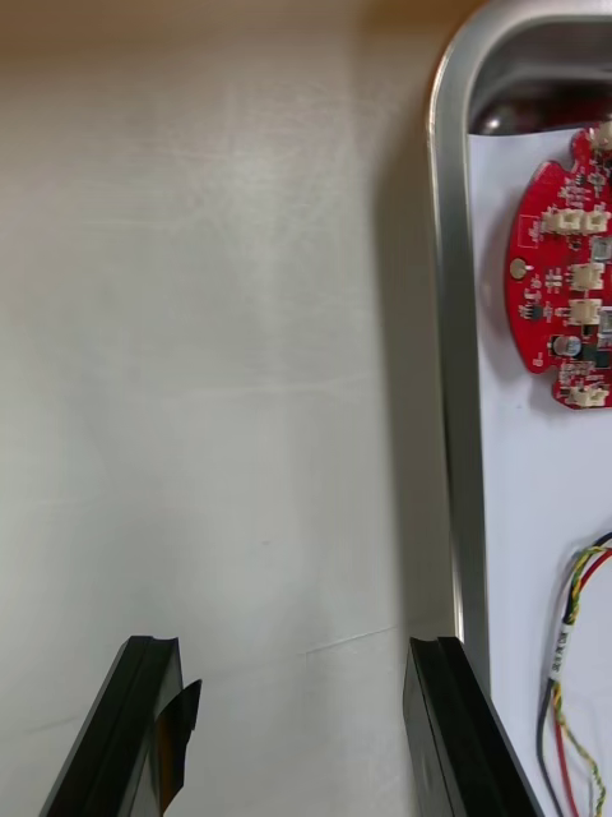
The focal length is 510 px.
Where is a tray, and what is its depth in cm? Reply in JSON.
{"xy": [446, 383], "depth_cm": 16.6}
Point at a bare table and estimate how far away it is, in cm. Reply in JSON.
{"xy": [217, 332], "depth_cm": 15.5}
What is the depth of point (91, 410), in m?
0.150
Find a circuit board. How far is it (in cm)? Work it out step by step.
Pixel: (560, 269)
Edge pixels: (557, 161), (557, 401)
Apparent span = 401 - 161 = 240 px
Physical span ≈ 7.5 cm
Depth = focal length * physical span / apparent span = 510 * 7.5 / 240 = 15.9 cm
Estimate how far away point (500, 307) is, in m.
0.171
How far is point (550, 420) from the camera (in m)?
0.182
